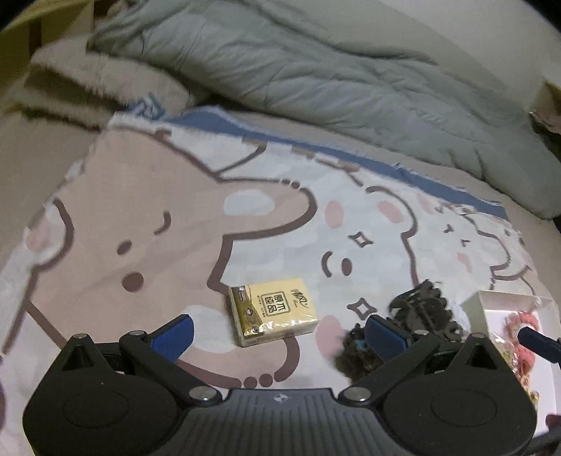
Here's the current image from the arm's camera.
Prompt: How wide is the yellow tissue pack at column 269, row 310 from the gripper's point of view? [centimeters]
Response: 7.3 centimeters

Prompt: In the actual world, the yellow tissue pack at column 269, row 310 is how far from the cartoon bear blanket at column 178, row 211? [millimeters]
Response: 170 millimeters

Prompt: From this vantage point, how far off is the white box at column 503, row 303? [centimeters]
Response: 30.7 centimeters

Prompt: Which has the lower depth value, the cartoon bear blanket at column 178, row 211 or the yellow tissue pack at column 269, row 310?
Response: The yellow tissue pack

